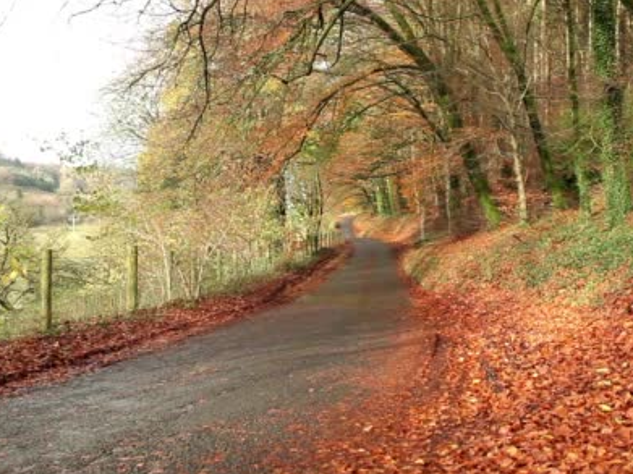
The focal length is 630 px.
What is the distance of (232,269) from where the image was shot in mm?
21023

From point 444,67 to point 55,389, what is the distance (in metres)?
15.8

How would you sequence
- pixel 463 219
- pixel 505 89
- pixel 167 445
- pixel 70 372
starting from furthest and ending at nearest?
pixel 463 219 → pixel 505 89 → pixel 70 372 → pixel 167 445

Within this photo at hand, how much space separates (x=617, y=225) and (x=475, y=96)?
290 inches

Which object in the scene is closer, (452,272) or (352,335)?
(352,335)

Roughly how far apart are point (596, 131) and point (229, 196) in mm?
9673

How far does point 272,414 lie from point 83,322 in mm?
6903

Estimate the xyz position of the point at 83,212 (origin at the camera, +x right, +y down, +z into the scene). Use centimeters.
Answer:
(-545, -56, 1494)

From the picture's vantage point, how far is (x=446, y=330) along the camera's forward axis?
444 inches

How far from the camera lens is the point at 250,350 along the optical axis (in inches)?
390

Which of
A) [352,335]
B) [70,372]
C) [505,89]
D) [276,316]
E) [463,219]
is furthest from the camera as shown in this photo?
[463,219]

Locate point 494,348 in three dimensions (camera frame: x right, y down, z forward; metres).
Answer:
(2.60, 1.63, 9.01)

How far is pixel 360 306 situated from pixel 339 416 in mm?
8562

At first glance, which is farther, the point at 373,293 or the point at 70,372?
the point at 373,293

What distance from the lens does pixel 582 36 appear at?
1987 cm

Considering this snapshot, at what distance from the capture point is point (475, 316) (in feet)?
40.2

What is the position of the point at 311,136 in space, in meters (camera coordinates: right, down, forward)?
(-0.15, -3.28, 20.55)

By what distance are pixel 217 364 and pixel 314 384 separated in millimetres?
1773

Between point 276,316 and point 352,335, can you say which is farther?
point 276,316

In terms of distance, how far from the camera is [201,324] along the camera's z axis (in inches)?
501

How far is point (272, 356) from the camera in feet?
30.7

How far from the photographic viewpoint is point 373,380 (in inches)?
312

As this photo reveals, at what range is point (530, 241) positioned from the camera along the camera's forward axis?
54.1ft
